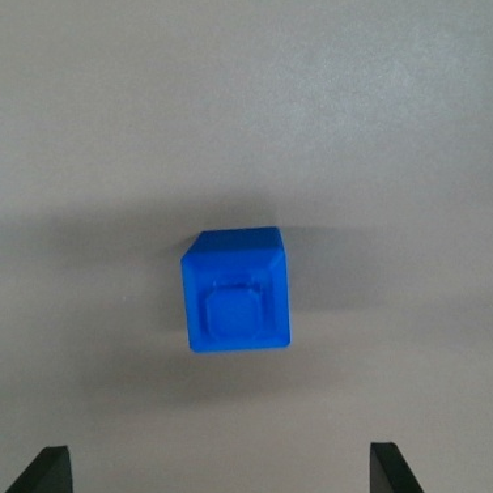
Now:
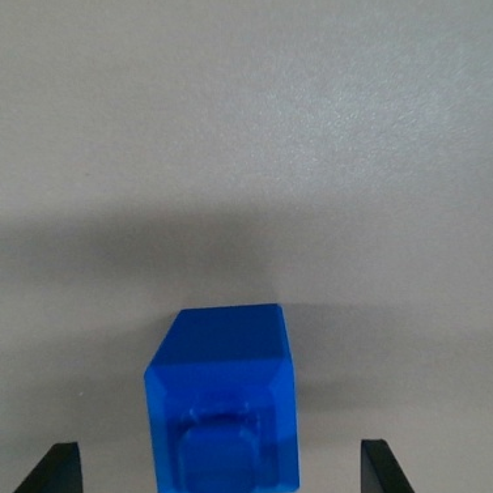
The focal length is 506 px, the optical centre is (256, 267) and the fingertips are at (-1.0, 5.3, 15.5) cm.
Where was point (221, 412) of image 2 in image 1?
[235, 284]
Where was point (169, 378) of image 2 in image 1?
[198, 262]
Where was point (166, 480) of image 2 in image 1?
[196, 332]
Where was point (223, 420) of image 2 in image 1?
[237, 287]
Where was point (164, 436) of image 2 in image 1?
[195, 301]
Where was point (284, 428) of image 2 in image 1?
[279, 296]
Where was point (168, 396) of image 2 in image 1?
[198, 273]
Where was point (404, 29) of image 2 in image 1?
[374, 11]
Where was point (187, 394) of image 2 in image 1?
[211, 273]
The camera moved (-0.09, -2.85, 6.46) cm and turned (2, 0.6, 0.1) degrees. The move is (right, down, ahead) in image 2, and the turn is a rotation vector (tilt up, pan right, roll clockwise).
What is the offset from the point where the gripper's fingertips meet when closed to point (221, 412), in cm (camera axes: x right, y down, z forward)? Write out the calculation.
Match in image 1: (235, 284)
Lens distortion: small
Without the rotation = (235, 284) rotated by (-2, -0.6, -0.1) degrees = (230, 302)
Parallax in y = 302 − 412 = -110 px
Pixels from centre = 302 − 267 = 35 px
Depth = (focal length × move down − pixels from centre × move ahead) ÷ parallax = (506 × (-2.85) − 35 × 6.46) ÷ (-110) = (-1442.1 − 226.1) ÷ (-110) = -1668.2 ÷ (-110) = 15.2 cm
Right of the camera = (x − centre x) × depth ÷ focal length = (221 − 256) × 15.2 ÷ 506 = -1.1 cm
Down from the camera = (y − centre y) × depth ÷ focal length = (412 − 267) × 15.2 ÷ 506 = 4.4 cm
From the fingertips = (right, down, depth) − fingertips = (-1.1, 4.4, 15.2) − (-1.0, 5.3, 15.5) = (-0.1, -0.9, -0.3) cm
If I closed now, would that point be between the fingertips? yes
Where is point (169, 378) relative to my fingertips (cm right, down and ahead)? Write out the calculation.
Match in image 1: (198, 262)
Lens distortion: small
Without the rotation = (198, 262) rotated by (-2, -0.6, -0.1) degrees = (193, 280)
Parallax in y = 280 − 378 = -98 px
Pixels from centre = 280 − 267 = 13 px
Depth = (focal length × move down − pixels from centre × move ahead) ÷ parallax = (506 × (-2.85) − 13 × 6.46) ÷ (-98) = (-1442.1 − 83.98) ÷ (-98) = -1526.08 ÷ (-98) = 15.6 cm
Right of the camera = (x − centre x) × depth ÷ focal length = (169 − 256) × 15.6 ÷ 506 = -2.7 cm
Down from the camera = (y − centre y) × depth ÷ focal length = (378 − 267) × 15.6 ÷ 506 = 3.4 cm
From the fingertips = (right, down, depth) − fingertips = (-2.7, 3.4, 15.6) − (-1.0, 5.3, 15.5) = (-1.7, -1.9, 0.1) cm
If I closed now, would that point be between the fingertips? no
